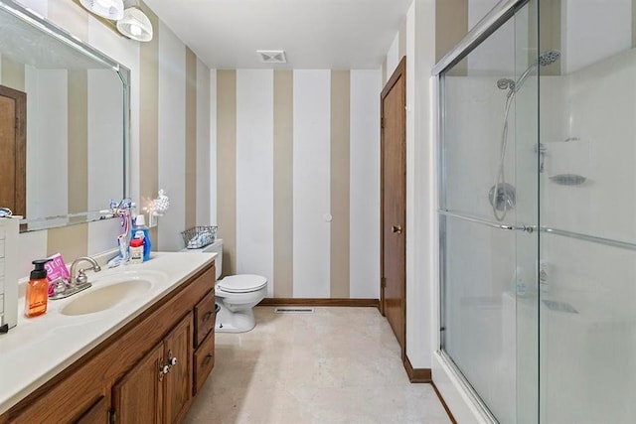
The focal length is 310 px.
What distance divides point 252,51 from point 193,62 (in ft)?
1.78

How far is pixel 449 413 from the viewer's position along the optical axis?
5.38 ft

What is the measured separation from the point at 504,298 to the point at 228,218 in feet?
8.17

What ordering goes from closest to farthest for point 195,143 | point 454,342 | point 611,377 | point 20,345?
point 20,345 → point 611,377 → point 454,342 → point 195,143

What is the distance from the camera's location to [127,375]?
3.33ft

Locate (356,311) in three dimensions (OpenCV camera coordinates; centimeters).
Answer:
(38, 98, 308)

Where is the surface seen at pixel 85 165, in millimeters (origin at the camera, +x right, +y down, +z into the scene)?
(-1159, -233, 1562)

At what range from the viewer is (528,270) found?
133cm

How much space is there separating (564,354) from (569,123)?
0.91m

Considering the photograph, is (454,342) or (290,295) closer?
(454,342)

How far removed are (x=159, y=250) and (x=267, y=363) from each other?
1.10m

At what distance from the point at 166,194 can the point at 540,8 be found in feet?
7.82

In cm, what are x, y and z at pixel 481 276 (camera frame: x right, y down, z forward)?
(84, 33, 161)

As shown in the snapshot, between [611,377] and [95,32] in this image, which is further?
[95,32]

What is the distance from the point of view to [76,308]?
1.19 meters

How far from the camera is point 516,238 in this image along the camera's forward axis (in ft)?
4.53

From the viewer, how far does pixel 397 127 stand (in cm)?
238

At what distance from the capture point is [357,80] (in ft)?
10.3

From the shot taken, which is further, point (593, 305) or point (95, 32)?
point (95, 32)

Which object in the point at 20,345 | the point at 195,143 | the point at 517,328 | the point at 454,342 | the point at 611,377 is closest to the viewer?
the point at 20,345

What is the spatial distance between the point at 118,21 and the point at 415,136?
177cm

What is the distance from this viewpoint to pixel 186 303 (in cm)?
146

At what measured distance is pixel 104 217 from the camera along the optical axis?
167 cm
